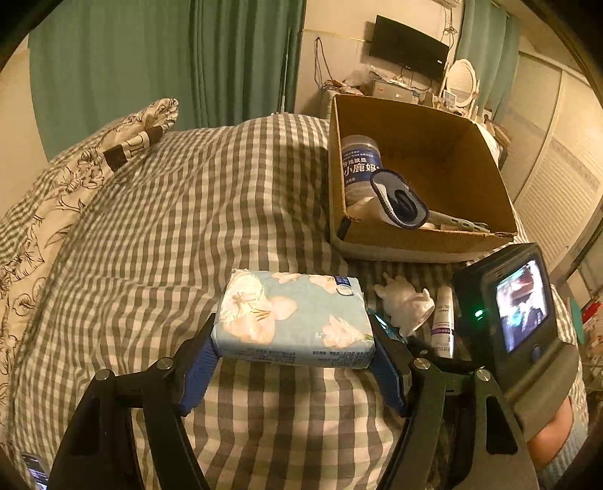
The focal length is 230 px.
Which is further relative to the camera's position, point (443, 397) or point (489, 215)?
point (489, 215)

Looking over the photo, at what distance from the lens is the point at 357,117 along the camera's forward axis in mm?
256

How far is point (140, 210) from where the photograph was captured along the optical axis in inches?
11.74

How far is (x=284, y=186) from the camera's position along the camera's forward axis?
0.27 m

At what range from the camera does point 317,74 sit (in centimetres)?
148.6

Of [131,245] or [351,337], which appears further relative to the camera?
[131,245]

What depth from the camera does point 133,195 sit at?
0.32 metres

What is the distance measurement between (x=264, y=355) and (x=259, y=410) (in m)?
0.06

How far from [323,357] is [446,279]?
24.2cm

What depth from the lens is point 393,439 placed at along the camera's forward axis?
0.10 metres

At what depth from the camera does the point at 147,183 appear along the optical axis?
328 millimetres

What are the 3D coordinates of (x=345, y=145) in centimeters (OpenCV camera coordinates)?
(6.7, -14.2, 26.5)

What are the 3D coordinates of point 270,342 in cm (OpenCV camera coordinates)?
(-0.9, 3.3, 8.5)

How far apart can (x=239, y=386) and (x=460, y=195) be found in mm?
369

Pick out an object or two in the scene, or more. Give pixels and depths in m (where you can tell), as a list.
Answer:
- floral pillow [75,169]
- wall TV [408,47]
- blue floral tissue pack [292,320]: 0.092 m
- blue-labelled jar [359,166]: 0.246 m
- tube [443,320]: 0.210 m
- cardboard box [433,234]: 0.176 m

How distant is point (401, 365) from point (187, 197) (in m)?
0.30

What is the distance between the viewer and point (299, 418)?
0.11m

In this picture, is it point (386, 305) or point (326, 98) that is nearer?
point (386, 305)
